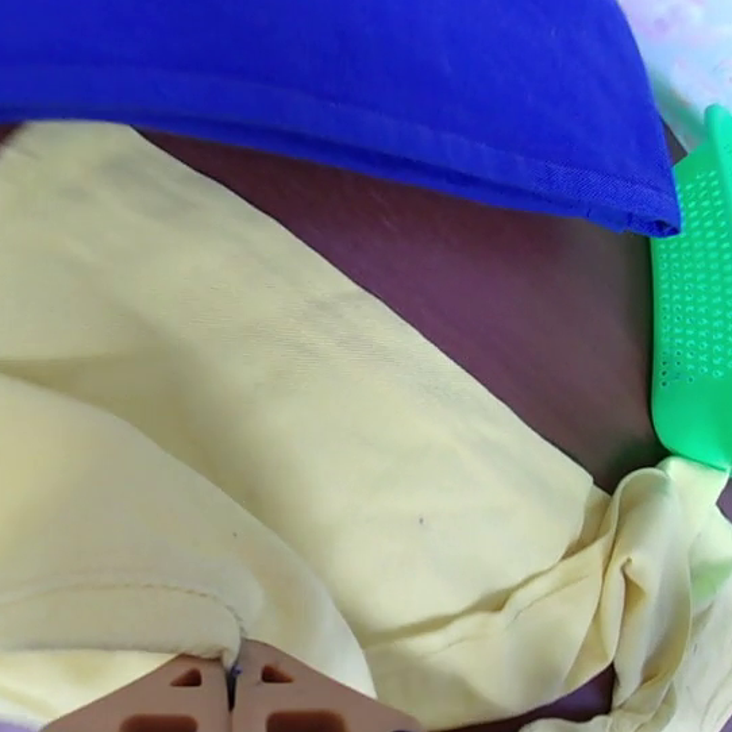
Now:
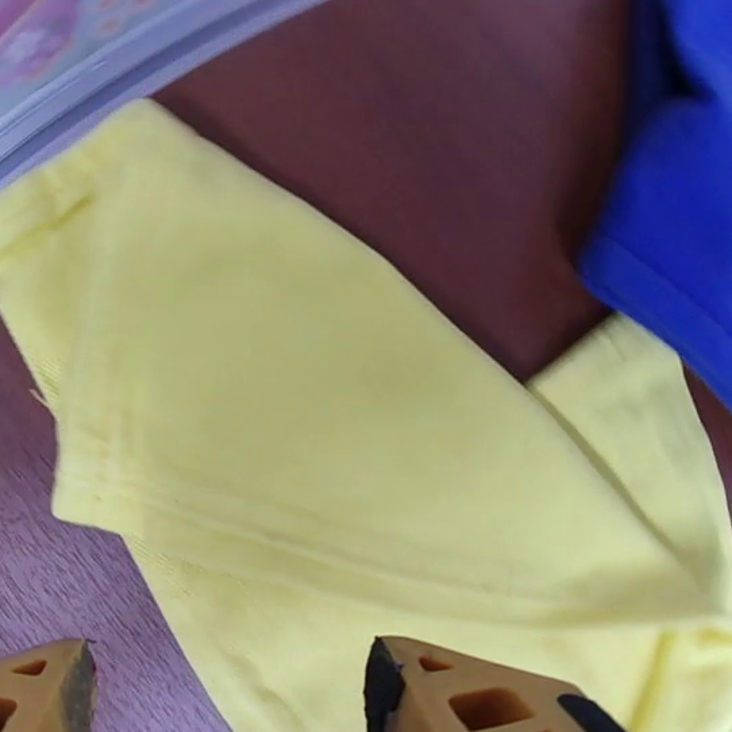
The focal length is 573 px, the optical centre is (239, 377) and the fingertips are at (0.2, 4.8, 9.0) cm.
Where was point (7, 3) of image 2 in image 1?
out of view
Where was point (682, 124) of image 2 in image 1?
out of view
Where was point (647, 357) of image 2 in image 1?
[71, 143]
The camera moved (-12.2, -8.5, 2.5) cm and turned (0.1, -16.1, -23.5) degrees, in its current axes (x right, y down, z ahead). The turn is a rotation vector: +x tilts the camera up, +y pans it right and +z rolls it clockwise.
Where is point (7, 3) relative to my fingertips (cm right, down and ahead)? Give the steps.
In image 1: out of view, so can't triangulate
Depth ≈ 15.1 cm
Right of the camera ≈ -8.0 cm
Down from the camera ≈ -13.0 cm
From the fingertips = (right, down, depth) − fingertips = (-8.0, -13.0, 15.1) − (0.2, 4.8, 9.0) = (-8.2, -17.8, 6.1) cm
Between the fingers? no
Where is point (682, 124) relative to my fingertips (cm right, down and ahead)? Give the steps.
In image 1: out of view, so can't triangulate
Depth ≈ 13.0 cm
Right of the camera ≈ 15.2 cm
Down from the camera ≈ -8.6 cm
From the fingertips = (right, down, depth) − fingertips = (15.2, -8.6, 13.0) − (0.2, 4.8, 9.0) = (15.0, -13.4, 4.0) cm
Between the fingers? no
